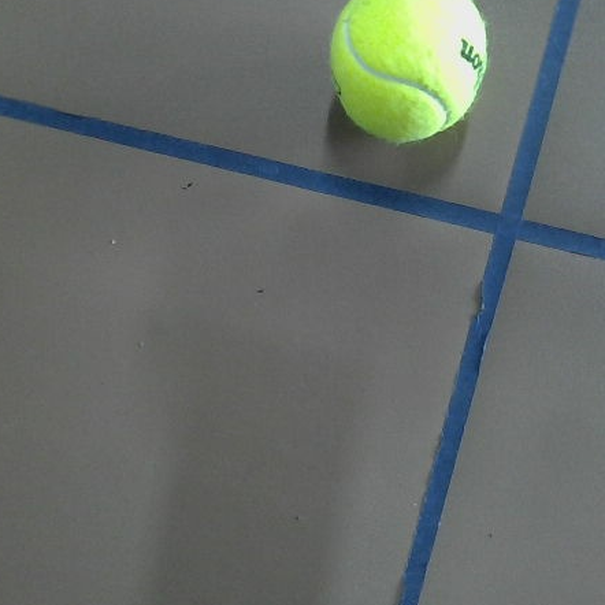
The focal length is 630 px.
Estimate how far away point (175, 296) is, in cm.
32.2
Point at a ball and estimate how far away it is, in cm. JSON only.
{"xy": [408, 40], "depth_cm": 24.3}
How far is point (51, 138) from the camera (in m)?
0.329
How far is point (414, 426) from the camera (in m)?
0.310
